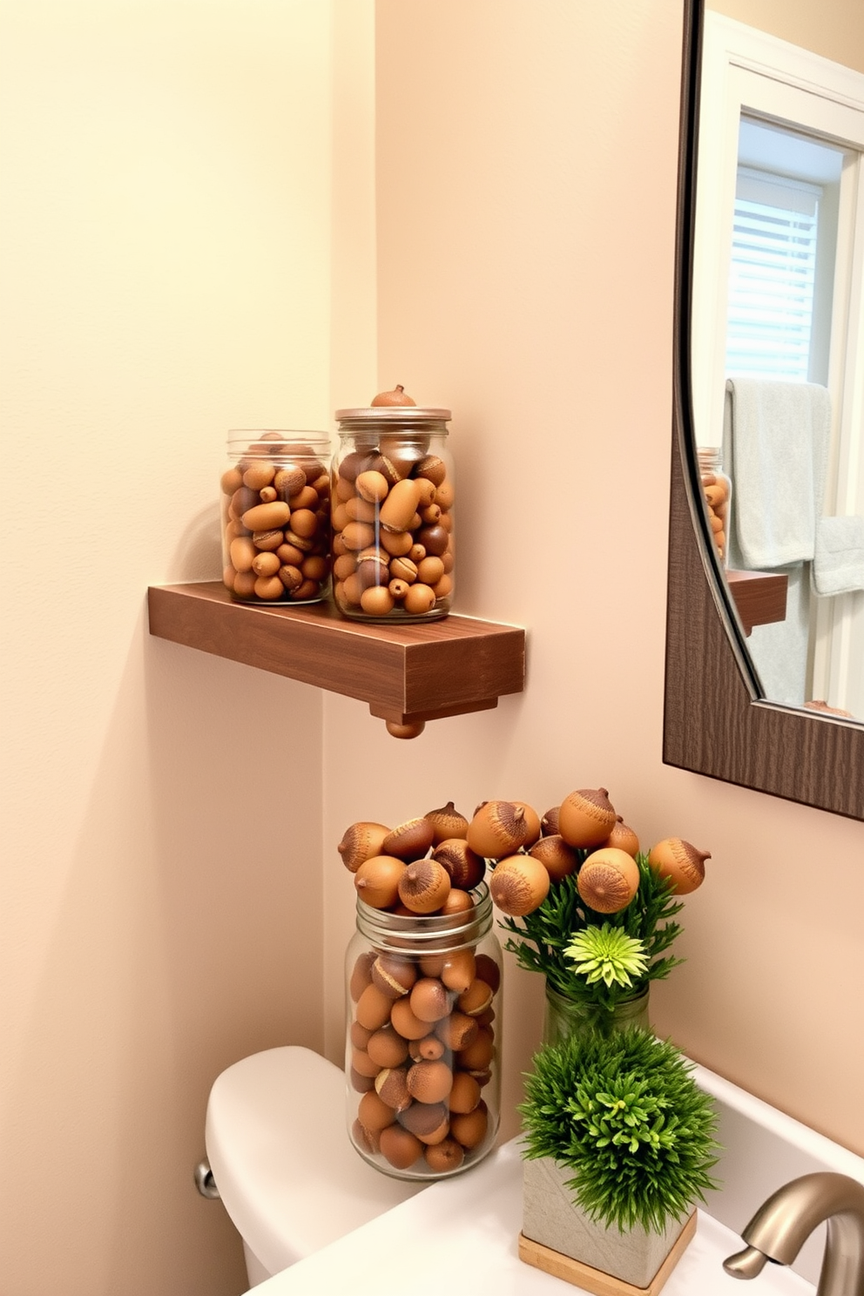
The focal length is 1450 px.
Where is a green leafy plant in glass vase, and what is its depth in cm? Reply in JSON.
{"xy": [585, 905], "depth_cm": 93.9}
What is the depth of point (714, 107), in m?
0.880
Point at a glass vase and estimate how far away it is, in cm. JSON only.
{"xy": [590, 1015], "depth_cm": 92.8}
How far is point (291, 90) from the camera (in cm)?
119.1
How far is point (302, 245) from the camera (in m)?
1.216
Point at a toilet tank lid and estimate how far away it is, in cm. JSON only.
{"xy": [290, 1155], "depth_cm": 109.8}
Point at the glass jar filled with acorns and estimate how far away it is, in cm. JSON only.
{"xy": [420, 1003], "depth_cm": 94.6}
